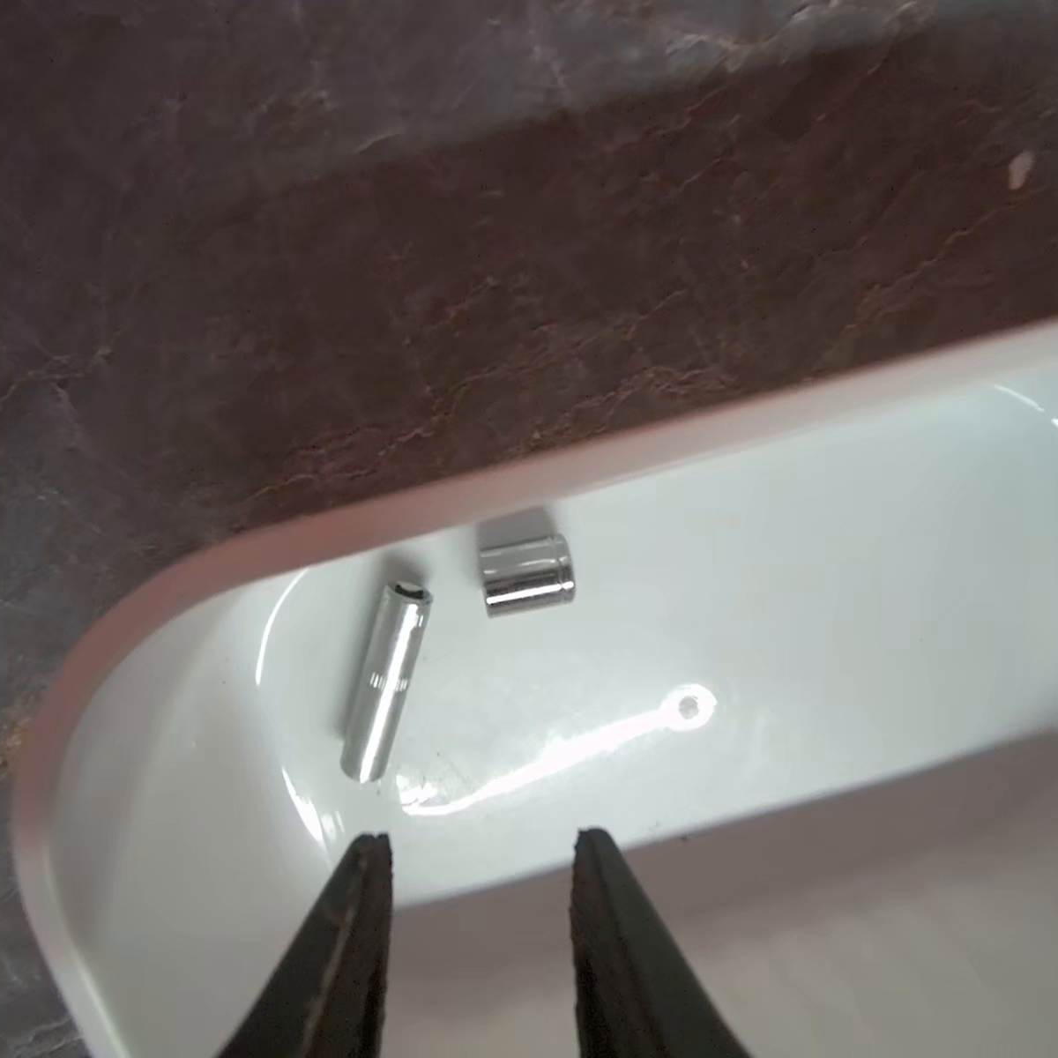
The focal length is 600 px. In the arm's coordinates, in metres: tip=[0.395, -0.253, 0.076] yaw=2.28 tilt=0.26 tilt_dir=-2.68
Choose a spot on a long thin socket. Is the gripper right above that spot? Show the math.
Long thin socket: pixel (383, 682)
Where the gripper would land: (466, 682)
Error right in the image ≈ -0.021 m
Error up in the image ≈ 0.003 m
Image right, in the arm's axes = (cos(yaw), sin(yaw)) = (cos(2.28), sin(2.28)) = (-0.651, 0.759)
Image up, in the arm's axes = (-sin(yaw), cos(yaw)) = (-0.759, -0.651)
Move = error right · image right + error up · image up = -0.021 · (-0.651, 0.759) + 0.003 · (-0.759, -0.651) = (0.011, -0.018) m
Target = tip + move = (0.395, -0.253) + (0.011, -0.018) = (0.406, -0.271) m
Length of the move = √(0.011² + (-0.018)²) = 0.021 m
Lined up (within 0.02 m)? 0.021 ≥ 0.02, so no
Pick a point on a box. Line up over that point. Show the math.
Box: pixel (152, 606)
Where the gripper would land: (466, 682)
Error right in the image ≈ -0.044 m
Error up in the image ≈ 0.043 m
Image right, in the arm's axes = (cos(yaw), sin(yaw)) = (cos(2.28), sin(2.28)) = (-0.651, 0.759)
Image up, in the arm's axes = (-sin(yaw), cos(yaw)) = (-0.759, -0.651)
Move = error right · image right + error up · image up = -0.044 · (-0.651, 0.759) + 0.043 · (-0.759, -0.651) = (-0.004, -0.061) m
Target = tip + move = (0.395, -0.253) + (-0.004, -0.061) = (0.391, -0.314) m
Length of the move = √((-0.004)² + (-0.061)²) = 0.061 m
Lined up to begin with (within 0.02 m)? 0.061 ≥ 0.02, so no
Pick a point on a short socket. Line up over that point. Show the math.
Short socket: pixel (525, 576)
Where the gripper would land: (466, 682)
Error right in the image ≈ 0.014 m
Error up in the image ≈ 0.027 m
Image right, in the arm's axes = (cos(yaw), sin(yaw)) = (cos(2.28), sin(2.28)) = (-0.651, 0.759)
Image up, in the arm's axes = (-sin(yaw), cos(yaw)) = (-0.759, -0.651)
Move = error right · image right + error up · image up = 0.014 · (-0.651, 0.759) + 0.027 · (-0.759, -0.651) = (-0.030, -0.007) m
Target = tip + move = (0.395, -0.253) + (-0.030, -0.007) = (0.365, -0.260) m
Length of the move = √((-0.030)² + (-0.007)²) = 0.031 m
Lined up to begin with (within 0.02 m)? 0.031 ≥ 0.02, so no
